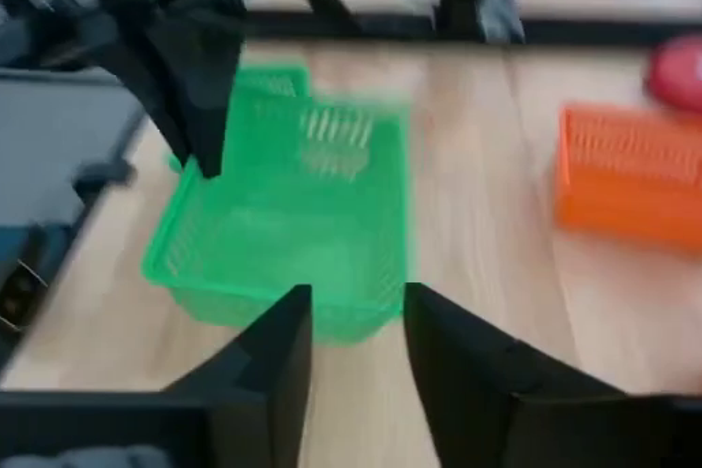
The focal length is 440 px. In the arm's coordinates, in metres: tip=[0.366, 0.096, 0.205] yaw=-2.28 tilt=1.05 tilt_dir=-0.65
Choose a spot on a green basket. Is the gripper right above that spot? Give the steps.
Green basket: pixel (299, 220)
Going straight down, the gripper lands: below the image
Gap right in the image ≈ -0.033 m
Gap up in the image ≈ 0.123 m
Image right, in the arm's axes = (cos(yaw), sin(yaw)) = (cos(-2.28), sin(-2.28)) = (-0.651, -0.759)
Image up, in the arm's axes = (-sin(yaw), cos(yaw)) = (0.759, -0.651)
Move = gap right · image right + gap up · image up = -0.033 · (-0.651, -0.759) + 0.123 · (0.759, -0.651) = (0.115, -0.055) m
Target = tip + move = (0.366, 0.096) + (0.115, -0.055) = (0.481, 0.041) m
Distance to move = √(0.115² + (-0.055)²) = 0.127 m
Lined up (within 0.02 m)? 0.127 ≥ 0.02, so no
